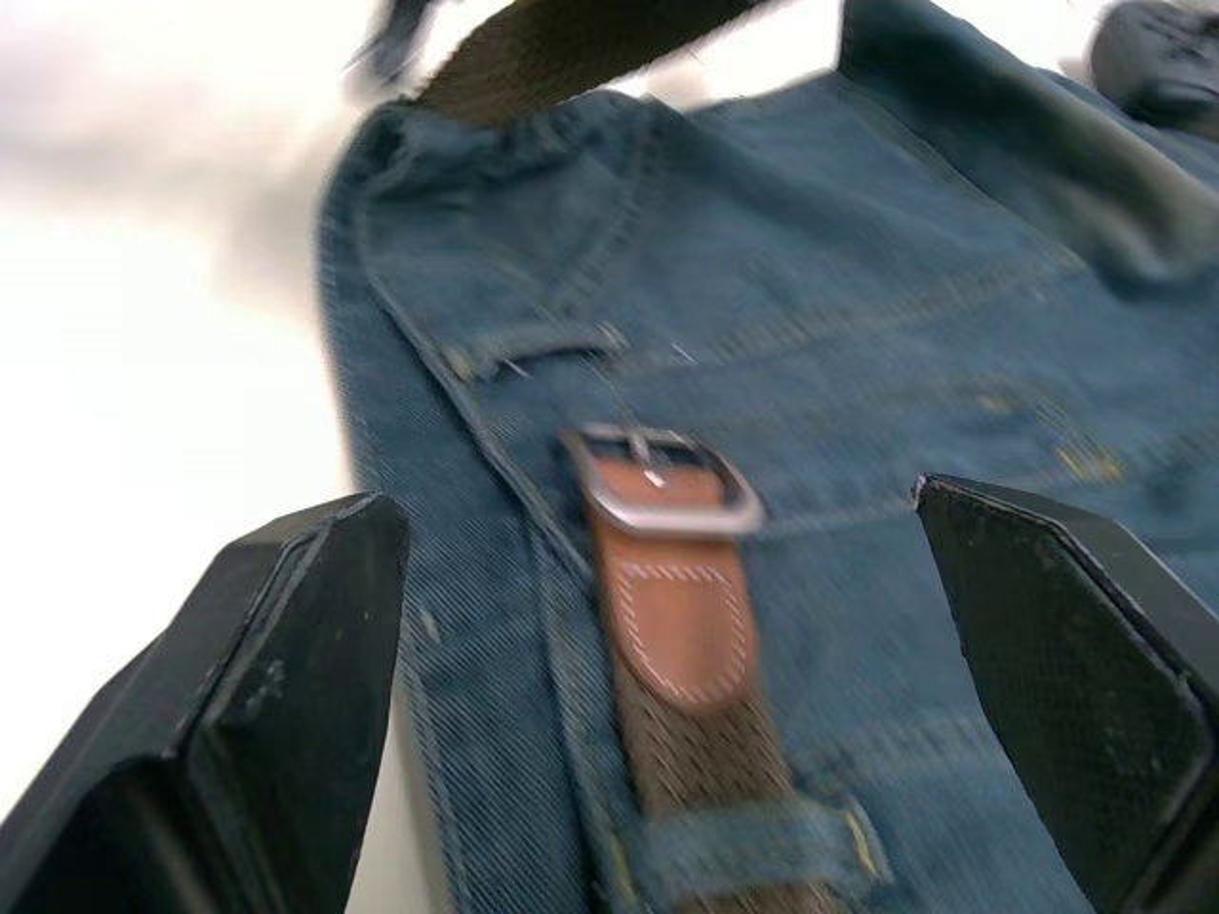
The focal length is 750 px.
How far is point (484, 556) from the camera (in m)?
0.168
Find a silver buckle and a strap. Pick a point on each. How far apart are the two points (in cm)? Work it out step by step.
Silver buckle: pixel (743, 513), depth ~ 17.0 cm
Strap: pixel (699, 734), depth ~ 14.3 cm
Difference in the image plane ~ 4.3 cm
Depth difference = 17.0 - 14.3 = 2.7 cm
Distance = sqrt(difference in the image plane**2 + depth difference**2) = sqrt(4.3**2 + 2.7**2) = 5.1 cm
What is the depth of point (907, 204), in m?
0.300
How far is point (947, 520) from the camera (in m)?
0.097
